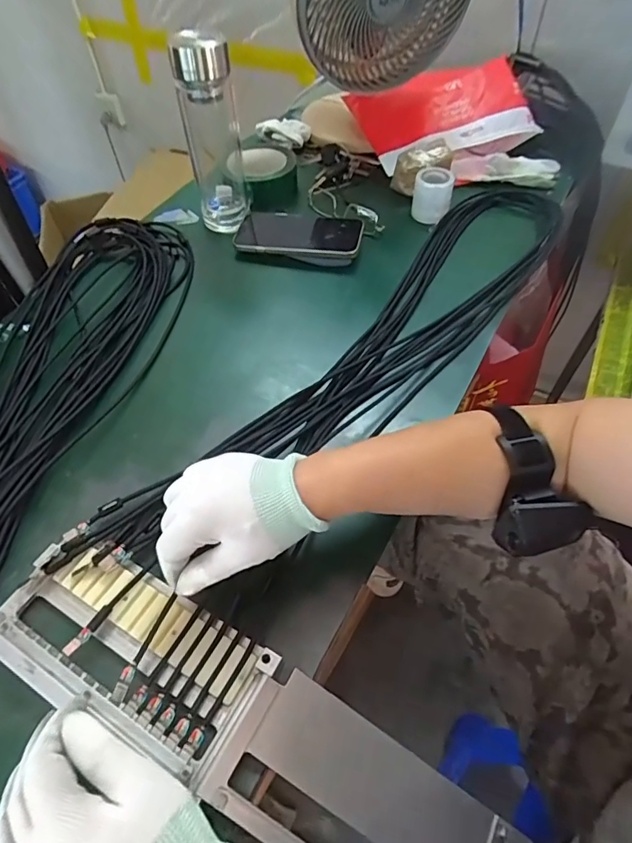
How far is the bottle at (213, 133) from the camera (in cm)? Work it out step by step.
Opposite edges: (195, 30), (224, 234)
Actual size ≈ 25.4 cm
Size in pixels = sqrt((224 - 195)^2 + (234 - 30)^2) = 206 px
Focal length ≈ 480 px
Distance from the camera = focal length * actual size / size in pixels = 480 * 25.4 / 206 = 59.2 cm
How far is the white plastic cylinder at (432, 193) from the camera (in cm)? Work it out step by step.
Opposite edges: (437, 167), (425, 225)
Actual size ≈ 8.1 cm
Size in pixels = sqrt((437 - 425)^2 + (225 - 167)^2) = 59 px
Distance from the camera = focal length * actual size / size in pixels = 480 * 8.1 / 59 = 65.9 cm
